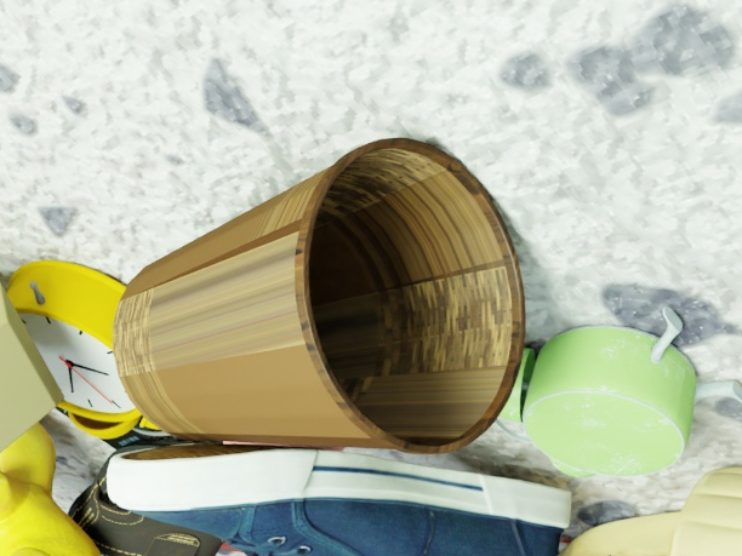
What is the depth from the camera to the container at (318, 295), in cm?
52.5
